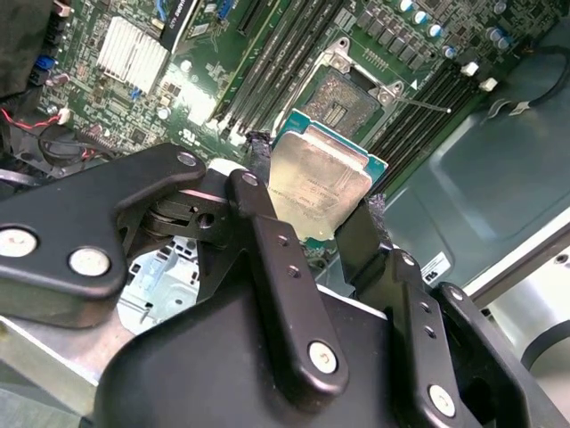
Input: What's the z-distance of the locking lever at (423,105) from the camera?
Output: Roughly 28.5 cm from the viewpoint.
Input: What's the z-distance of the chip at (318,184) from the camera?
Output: Roughly 14.3 cm from the viewpoint.
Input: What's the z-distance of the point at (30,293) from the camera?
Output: Roughly 5.4 cm from the viewpoint.
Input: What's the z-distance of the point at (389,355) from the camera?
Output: Roughly 8.1 cm from the viewpoint.
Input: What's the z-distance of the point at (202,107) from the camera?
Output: Roughly 29.8 cm from the viewpoint.
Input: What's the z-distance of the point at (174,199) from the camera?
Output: Roughly 9.7 cm from the viewpoint.
